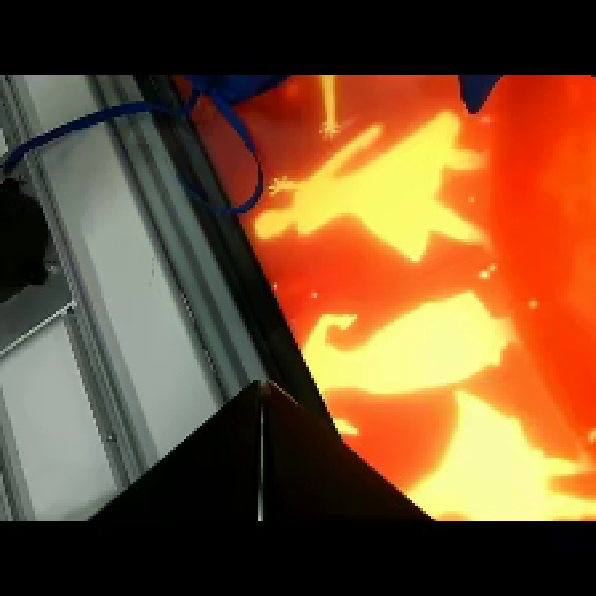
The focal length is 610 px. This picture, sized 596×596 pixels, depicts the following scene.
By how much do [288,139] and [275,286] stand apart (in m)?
0.123

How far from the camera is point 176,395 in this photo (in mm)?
482

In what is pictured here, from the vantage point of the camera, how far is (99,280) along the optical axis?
1.858ft

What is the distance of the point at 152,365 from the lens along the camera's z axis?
49.9 cm

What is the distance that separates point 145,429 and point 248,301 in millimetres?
132

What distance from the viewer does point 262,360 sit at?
45.7 centimetres

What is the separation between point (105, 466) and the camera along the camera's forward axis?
0.502m

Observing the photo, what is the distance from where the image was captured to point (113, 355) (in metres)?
0.521

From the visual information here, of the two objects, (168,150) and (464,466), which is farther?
(168,150)

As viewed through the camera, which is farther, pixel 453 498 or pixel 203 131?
pixel 203 131

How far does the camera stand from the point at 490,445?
1.217 ft

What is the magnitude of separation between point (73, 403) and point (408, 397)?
0.291 m

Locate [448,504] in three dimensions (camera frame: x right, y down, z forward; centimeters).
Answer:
(11.7, 10.7, 37.6)

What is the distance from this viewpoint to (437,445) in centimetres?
38.5

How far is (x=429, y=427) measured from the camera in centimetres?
38.9

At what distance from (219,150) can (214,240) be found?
0.082 meters

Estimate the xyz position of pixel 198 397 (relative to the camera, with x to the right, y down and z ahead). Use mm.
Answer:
(-47, 52, 472)

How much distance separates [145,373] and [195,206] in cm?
14.8

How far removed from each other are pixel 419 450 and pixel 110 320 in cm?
28.6

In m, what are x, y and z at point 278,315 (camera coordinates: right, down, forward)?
(0.014, -0.012, 0.460)
